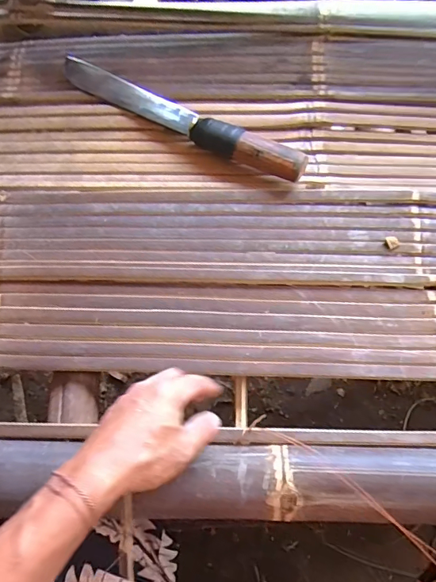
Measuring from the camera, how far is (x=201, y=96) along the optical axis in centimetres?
56.1

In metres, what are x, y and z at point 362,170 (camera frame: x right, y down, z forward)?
(0.168, -0.140, 0.520)

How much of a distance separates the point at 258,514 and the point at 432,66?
0.576 metres

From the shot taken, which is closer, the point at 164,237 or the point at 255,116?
the point at 164,237

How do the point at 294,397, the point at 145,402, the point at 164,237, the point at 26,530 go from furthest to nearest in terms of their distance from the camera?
the point at 294,397 > the point at 164,237 > the point at 145,402 > the point at 26,530

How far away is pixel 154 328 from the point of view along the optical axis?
0.454 meters

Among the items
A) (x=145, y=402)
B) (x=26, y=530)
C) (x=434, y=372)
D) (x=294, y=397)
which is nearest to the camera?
(x=26, y=530)

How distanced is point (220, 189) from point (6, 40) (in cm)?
43.9

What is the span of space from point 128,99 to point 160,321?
0.289 meters

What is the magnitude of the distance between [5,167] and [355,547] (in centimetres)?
70.7

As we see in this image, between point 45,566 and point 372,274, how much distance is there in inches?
14.78

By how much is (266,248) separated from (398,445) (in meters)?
0.234

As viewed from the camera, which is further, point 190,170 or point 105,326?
point 190,170

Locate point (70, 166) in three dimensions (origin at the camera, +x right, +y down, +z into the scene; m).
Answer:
(-0.178, -0.151, 0.541)

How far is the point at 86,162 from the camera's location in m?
0.540

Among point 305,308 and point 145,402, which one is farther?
point 305,308

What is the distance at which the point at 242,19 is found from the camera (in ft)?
2.027

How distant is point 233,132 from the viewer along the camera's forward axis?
50.0 cm

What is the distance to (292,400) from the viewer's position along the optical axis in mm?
753

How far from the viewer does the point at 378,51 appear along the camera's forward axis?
0.589 metres

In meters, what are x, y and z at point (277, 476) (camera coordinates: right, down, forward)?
(0.053, 0.165, 0.399)

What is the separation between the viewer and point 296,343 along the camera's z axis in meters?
0.443

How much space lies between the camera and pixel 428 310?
17.99 inches
